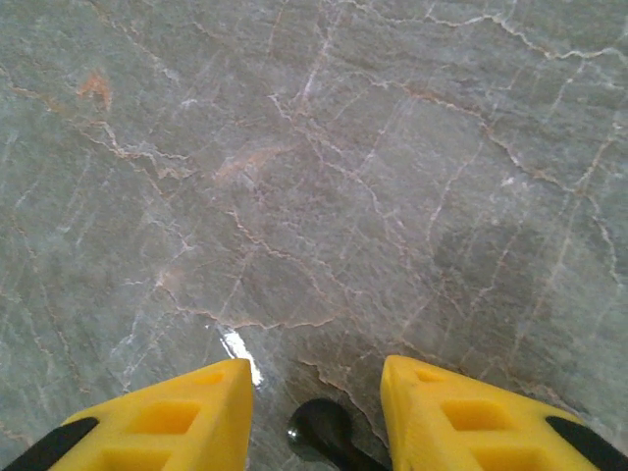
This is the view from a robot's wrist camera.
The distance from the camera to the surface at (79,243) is 14 centimeters.
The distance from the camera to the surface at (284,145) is 11 centimeters.
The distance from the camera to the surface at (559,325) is 8 centimeters.
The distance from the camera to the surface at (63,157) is 15 centimeters.
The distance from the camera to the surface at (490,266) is 9 centimeters.
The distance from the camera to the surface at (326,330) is 10 centimeters.
